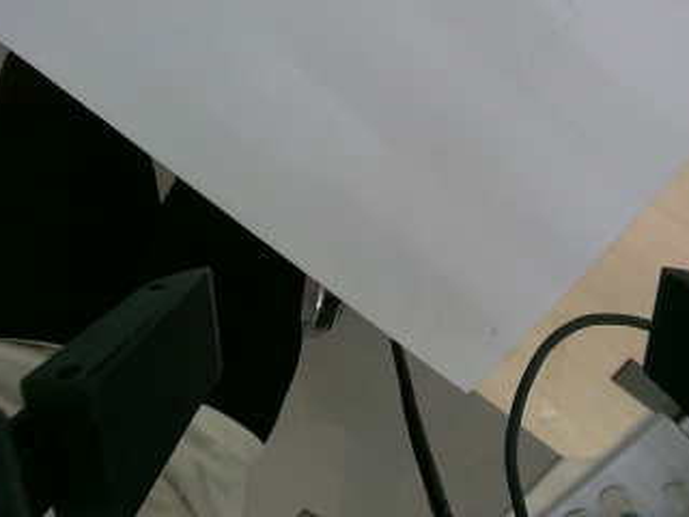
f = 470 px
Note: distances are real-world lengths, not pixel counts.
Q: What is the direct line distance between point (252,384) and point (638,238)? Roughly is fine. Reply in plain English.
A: About 0.35 metres, straight-line.
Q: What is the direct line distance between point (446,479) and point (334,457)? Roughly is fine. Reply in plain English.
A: About 0.28 metres, straight-line.
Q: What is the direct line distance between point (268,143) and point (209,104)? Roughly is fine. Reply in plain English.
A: About 0.04 metres, straight-line.
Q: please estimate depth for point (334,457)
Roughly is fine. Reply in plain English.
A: Looks like 1.15 metres.
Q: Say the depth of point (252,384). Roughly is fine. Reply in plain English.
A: It's roughly 0.45 metres from the lens.
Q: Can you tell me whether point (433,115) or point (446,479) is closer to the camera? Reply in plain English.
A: Point (433,115), it seems.
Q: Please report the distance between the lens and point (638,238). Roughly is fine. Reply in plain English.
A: Approximately 0.31 metres.
